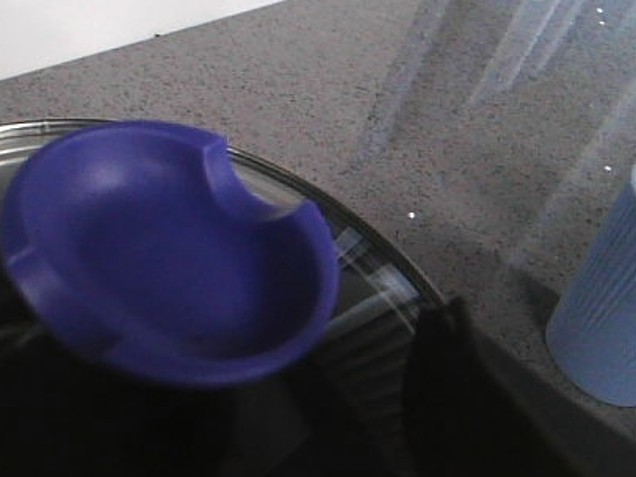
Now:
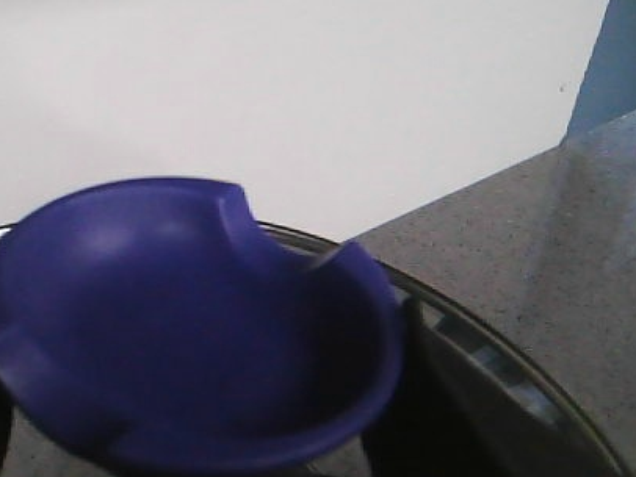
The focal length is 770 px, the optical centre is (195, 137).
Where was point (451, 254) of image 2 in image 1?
[325, 38]
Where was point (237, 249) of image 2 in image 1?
moved
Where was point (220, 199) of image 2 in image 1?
moved
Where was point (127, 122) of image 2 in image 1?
out of view
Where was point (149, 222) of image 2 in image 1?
moved
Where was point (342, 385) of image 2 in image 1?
on the gripper
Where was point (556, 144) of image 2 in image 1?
out of view
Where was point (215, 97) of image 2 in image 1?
out of view
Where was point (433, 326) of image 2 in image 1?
on the gripper
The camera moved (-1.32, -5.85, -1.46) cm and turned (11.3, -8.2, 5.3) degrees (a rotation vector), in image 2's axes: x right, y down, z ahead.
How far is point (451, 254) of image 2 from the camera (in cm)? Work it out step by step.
In image 1: (325, 38)
Lens distortion: small
Without the rotation = (325, 38) rotated by (-11.3, 8.2, -5.3) degrees = (438, 173)
Parallax in y = 173 - 254 = -81 px
Pixels from centre = 173 - 137 = 36 px
Depth = (focal length · move down - pixels from centre · move ahead) / parallax = (770 · (-5.85) - 36 · (-1.46)) / (-81) = (-4504.5 - (-52.56)) / (-81) = -4451.94 / (-81) = 55.0 cm
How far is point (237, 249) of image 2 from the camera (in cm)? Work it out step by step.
In image 1: it moved, so can't triangulate
Depth ≈ 13.0 cm
